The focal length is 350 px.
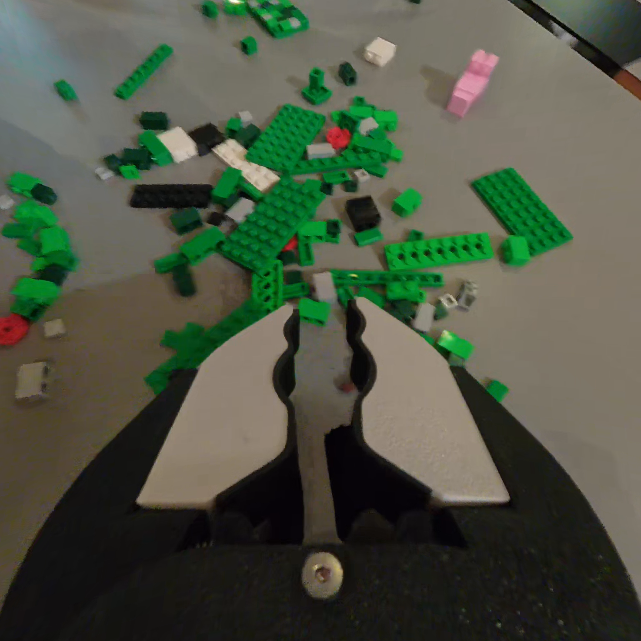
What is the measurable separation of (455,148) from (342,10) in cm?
18.2

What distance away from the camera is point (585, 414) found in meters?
0.17

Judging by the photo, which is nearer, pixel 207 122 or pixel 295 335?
pixel 295 335

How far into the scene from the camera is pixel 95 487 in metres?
0.07

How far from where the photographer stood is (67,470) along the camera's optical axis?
0.16 meters

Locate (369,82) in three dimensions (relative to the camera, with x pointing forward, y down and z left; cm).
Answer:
(27.9, -18.4, -3.9)

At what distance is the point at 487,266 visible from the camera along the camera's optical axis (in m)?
0.21

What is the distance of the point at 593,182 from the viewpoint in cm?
24.0

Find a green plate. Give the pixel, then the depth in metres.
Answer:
[521,209], 0.222 metres

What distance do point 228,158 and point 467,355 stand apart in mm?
193

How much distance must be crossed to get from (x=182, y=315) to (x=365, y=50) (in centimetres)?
26.7

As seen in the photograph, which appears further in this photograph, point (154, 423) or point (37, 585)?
point (154, 423)

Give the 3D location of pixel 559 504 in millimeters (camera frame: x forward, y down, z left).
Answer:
(60, 33, -43)

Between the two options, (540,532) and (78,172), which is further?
(78,172)

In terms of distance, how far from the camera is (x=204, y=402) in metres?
0.08

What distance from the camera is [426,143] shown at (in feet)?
0.83

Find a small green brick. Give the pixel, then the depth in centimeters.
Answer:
(314, 311), 18.5 centimeters

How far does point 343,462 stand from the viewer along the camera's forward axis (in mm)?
160
